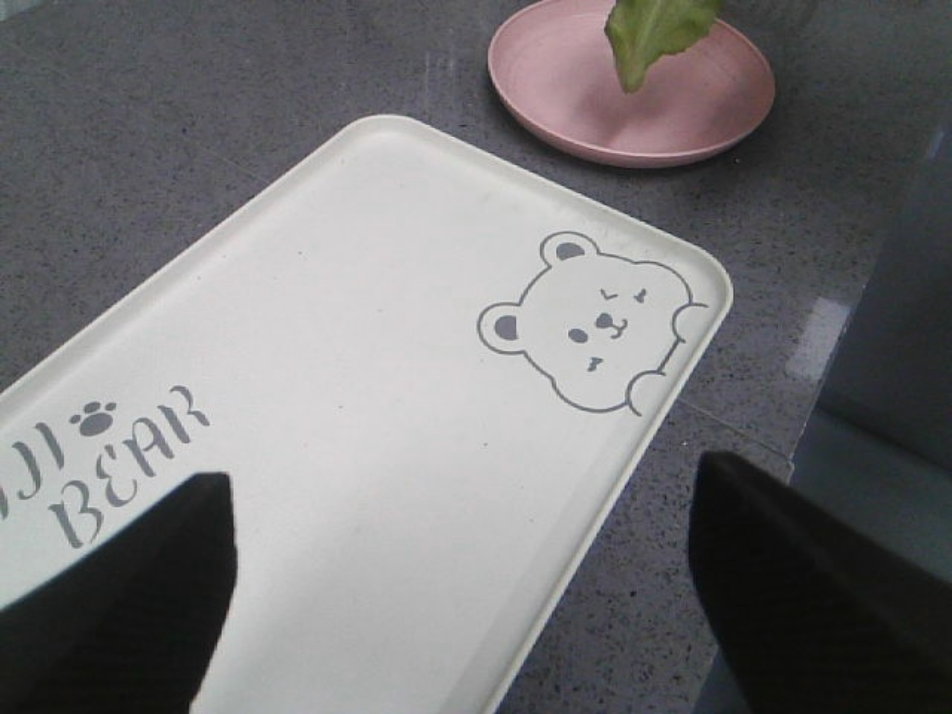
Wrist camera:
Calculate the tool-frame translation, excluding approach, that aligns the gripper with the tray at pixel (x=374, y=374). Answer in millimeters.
40 mm left; 90 mm down
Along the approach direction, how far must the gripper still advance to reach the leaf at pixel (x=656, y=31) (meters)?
0.351 m
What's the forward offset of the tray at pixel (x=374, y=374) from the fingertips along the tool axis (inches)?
9.5 in
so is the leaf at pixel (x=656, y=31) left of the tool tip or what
No
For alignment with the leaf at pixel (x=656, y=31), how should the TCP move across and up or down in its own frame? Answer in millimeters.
118 mm right; 72 mm up
